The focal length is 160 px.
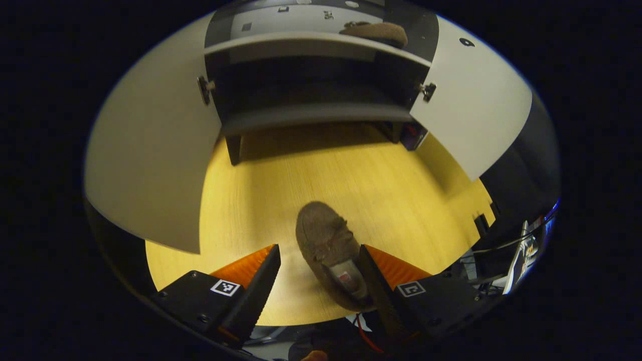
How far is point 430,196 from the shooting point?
32.0 cm

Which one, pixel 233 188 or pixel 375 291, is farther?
pixel 233 188

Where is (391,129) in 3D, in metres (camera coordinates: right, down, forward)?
(0.203, -0.179, 0.408)

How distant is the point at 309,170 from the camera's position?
336 millimetres

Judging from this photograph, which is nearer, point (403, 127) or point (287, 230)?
point (287, 230)

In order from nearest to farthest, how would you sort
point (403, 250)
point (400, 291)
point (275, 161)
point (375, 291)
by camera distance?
point (400, 291) < point (375, 291) < point (403, 250) < point (275, 161)

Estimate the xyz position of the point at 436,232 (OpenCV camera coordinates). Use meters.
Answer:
(0.245, 0.119, 0.265)

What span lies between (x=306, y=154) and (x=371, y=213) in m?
0.207

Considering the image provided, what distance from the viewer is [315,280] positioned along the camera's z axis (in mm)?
214

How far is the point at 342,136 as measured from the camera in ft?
1.362

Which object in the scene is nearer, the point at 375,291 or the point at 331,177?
the point at 375,291

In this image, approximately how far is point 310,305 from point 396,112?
467 mm

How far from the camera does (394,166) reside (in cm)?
36.6

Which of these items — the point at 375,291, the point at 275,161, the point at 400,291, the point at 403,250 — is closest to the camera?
the point at 400,291

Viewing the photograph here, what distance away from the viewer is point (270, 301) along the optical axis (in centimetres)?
18.4

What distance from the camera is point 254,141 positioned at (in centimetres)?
38.4

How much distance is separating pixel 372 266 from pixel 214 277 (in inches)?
4.47

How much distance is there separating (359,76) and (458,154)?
16.61 inches

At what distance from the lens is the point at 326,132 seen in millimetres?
422

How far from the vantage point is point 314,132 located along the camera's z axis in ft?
1.373

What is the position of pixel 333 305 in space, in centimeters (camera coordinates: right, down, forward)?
(2.0, 22.3, 18.7)

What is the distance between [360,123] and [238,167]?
1.268 ft

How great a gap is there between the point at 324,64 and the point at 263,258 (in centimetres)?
54.9
